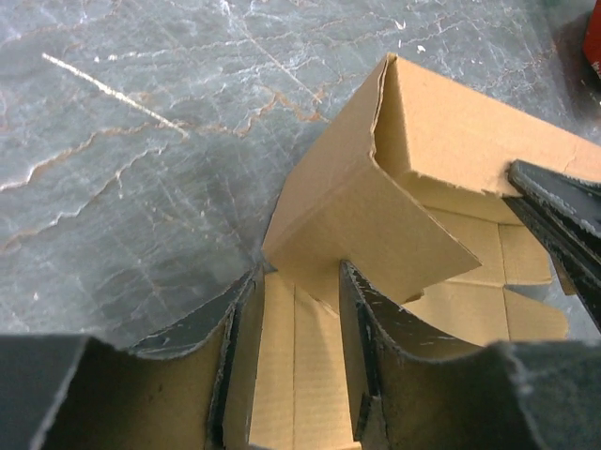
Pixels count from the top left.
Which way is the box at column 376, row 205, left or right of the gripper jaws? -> Right.
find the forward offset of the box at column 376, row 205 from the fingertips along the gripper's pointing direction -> 0.007m.
